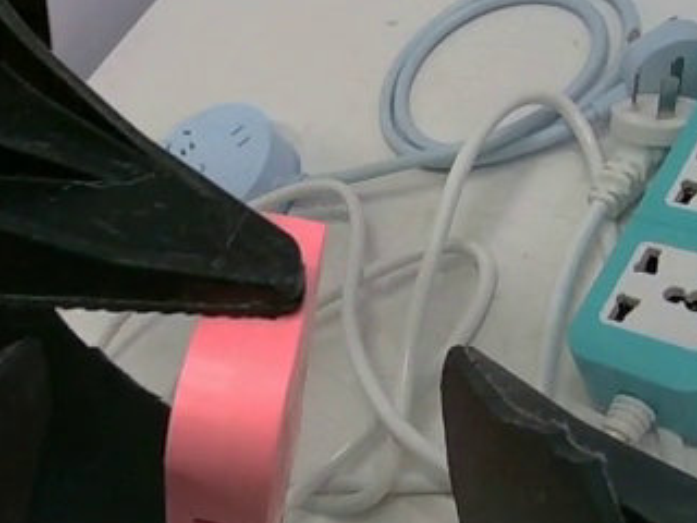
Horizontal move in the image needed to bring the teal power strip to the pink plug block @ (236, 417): left.
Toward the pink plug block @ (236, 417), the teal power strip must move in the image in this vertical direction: down.
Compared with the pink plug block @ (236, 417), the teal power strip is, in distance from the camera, farther.
